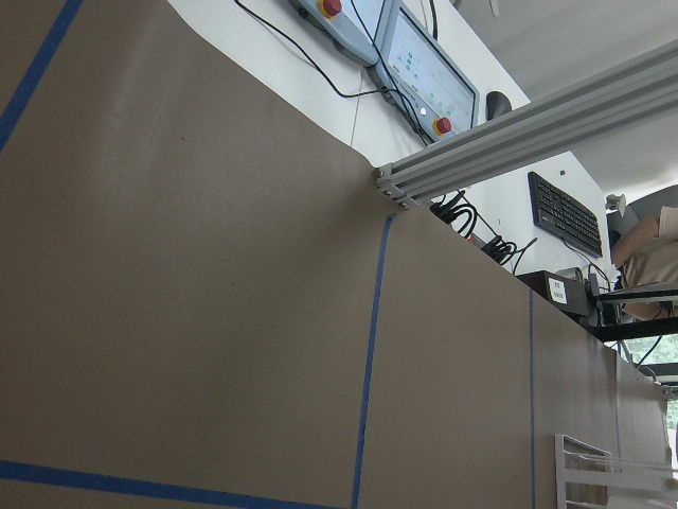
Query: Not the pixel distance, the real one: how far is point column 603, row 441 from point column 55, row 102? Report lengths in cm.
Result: approx. 108.1 centimetres
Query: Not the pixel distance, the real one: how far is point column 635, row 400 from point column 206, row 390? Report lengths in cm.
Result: approx. 116.0 centimetres
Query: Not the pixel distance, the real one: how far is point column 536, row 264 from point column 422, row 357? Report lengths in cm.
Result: approx. 68.6 centimetres
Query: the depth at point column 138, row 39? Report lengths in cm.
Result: approx. 43.1 centimetres
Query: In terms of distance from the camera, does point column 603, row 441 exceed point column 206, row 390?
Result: yes
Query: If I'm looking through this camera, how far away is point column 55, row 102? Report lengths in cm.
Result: approx. 37.0 centimetres
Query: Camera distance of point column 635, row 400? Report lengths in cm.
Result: approx. 118.8 centimetres
